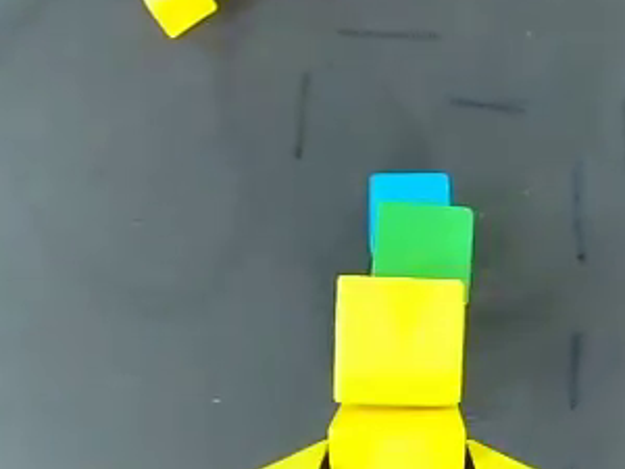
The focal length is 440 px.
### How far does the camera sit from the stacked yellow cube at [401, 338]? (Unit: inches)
3.8 inches

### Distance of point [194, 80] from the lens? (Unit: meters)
0.214 meters

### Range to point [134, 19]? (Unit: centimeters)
22.8 centimeters

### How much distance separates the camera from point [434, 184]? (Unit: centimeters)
15.8 centimeters

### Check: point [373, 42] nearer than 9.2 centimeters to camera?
no

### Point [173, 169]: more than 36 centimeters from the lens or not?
no

